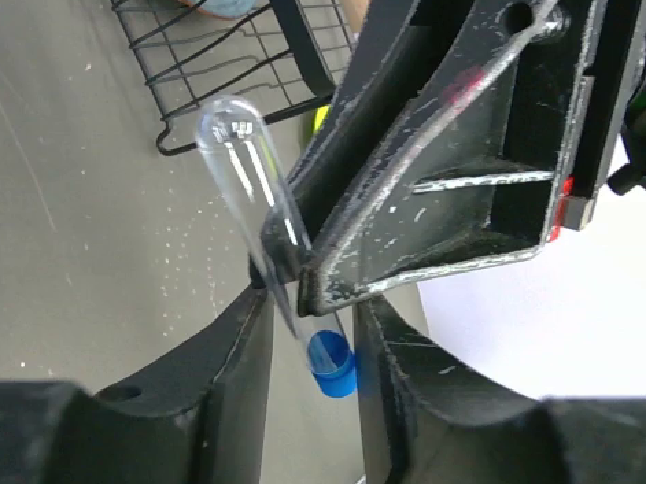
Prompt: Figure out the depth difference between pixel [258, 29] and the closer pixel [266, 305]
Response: 40.4 centimeters.

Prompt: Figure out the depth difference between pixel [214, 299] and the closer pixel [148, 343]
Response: 6.1 centimeters.

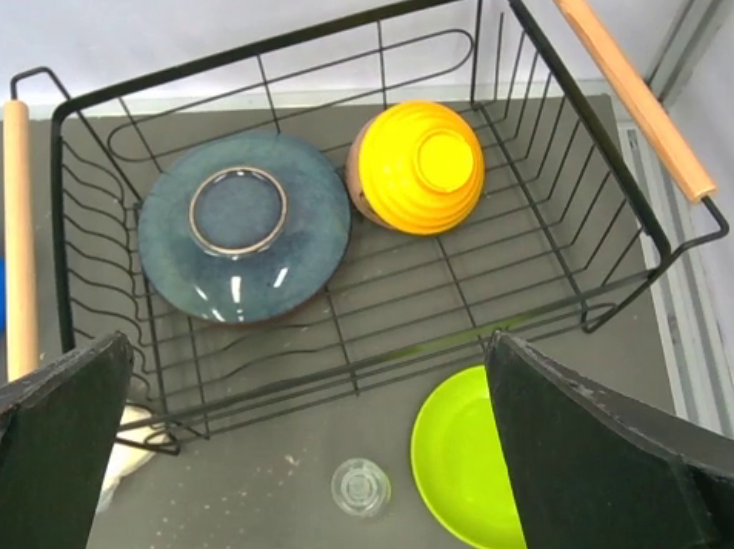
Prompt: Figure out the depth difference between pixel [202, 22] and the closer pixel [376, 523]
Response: 12.2 centimeters.

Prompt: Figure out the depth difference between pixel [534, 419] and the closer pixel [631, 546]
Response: 3.5 centimeters.

